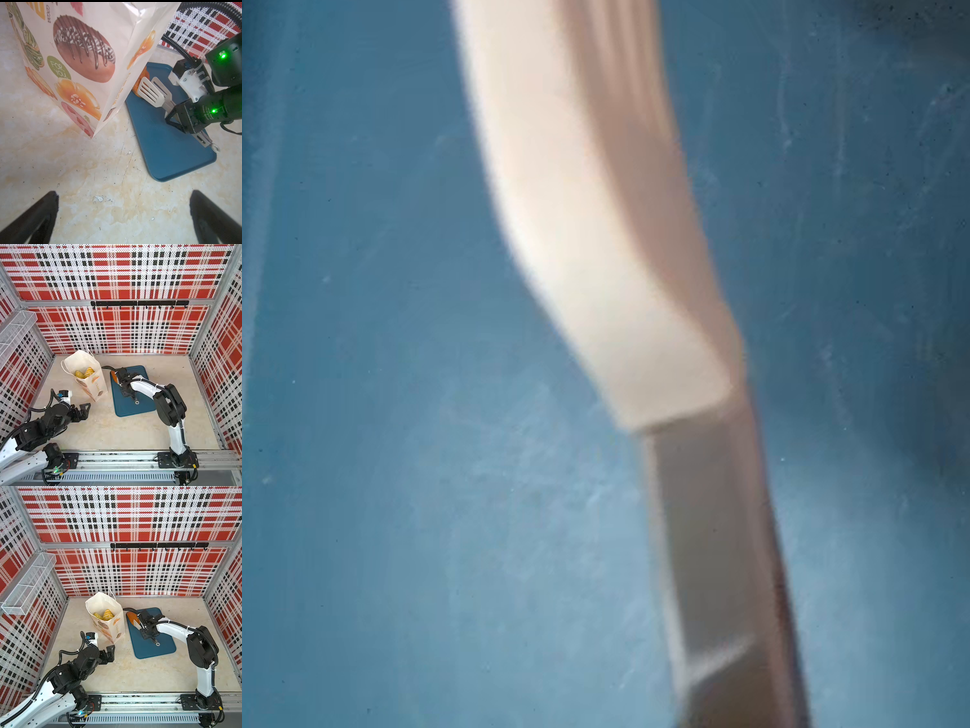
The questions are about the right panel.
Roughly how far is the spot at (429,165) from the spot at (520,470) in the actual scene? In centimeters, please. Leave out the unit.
4.3

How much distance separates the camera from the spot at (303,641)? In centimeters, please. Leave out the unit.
16.1

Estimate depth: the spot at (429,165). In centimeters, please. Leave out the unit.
13.4

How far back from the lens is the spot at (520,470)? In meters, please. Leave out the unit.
0.144

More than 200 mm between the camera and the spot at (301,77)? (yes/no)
No.

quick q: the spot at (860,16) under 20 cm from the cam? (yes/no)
Yes.

